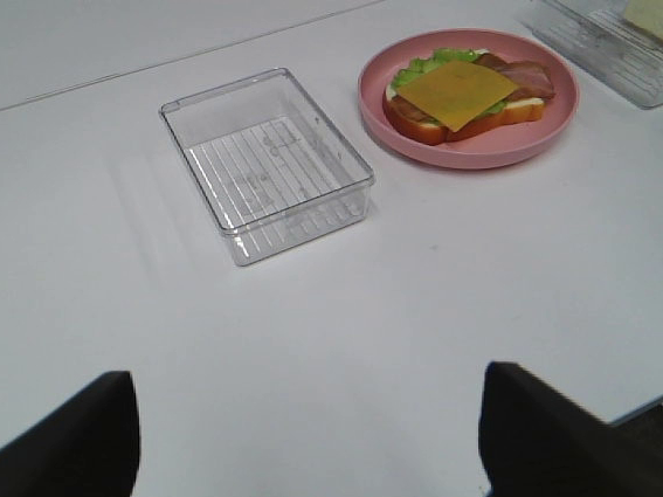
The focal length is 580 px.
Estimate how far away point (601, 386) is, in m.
0.384
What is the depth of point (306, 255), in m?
0.478
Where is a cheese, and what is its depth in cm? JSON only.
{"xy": [460, 90], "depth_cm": 55.8}
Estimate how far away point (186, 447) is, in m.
0.376
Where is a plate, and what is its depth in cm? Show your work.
Location: (509, 145)
Edge pixels: (359, 99), (578, 99)
Size in pixels = 578 - 359 = 219 px
True size ≈ 20.5 cm
Distance from the camera = focal length * true size / size in pixels = 580 * 20.5 / 219 = 54.3 cm
